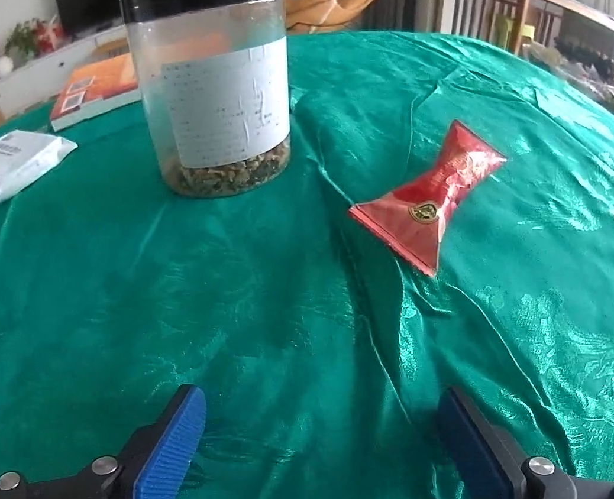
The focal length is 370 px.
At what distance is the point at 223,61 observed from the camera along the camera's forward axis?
0.485 feet

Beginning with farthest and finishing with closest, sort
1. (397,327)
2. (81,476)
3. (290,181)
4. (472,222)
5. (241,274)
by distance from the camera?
(290,181) → (472,222) → (241,274) → (397,327) → (81,476)

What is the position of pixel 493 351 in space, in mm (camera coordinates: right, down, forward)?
(71, 37, 122)

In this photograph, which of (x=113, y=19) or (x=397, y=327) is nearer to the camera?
(x=397, y=327)

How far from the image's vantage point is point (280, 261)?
0.526ft

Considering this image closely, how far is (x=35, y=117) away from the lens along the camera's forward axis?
36.9 centimetres

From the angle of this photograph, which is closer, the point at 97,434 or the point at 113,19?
the point at 97,434

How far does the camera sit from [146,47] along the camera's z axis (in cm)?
14.1

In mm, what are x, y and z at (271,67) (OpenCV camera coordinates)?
(-18, -91, 165)

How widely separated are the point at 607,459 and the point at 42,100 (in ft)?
10.282

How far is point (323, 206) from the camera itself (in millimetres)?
185

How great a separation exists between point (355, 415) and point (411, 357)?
1.17 inches

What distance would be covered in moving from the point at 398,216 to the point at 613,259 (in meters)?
0.140

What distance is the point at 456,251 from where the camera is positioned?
6.36 inches

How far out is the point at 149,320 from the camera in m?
0.141

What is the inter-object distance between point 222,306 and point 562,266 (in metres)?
0.167

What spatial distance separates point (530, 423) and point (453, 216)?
0.366ft

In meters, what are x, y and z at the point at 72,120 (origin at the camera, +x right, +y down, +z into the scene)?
(-0.244, -0.143, 0.309)

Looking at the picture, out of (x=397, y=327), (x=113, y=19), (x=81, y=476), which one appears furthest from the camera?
(x=113, y=19)

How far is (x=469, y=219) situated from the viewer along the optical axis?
179 millimetres

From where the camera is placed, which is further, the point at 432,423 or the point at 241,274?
the point at 241,274

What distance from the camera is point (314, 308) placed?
0.464 ft

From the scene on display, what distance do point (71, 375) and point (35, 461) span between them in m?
0.041
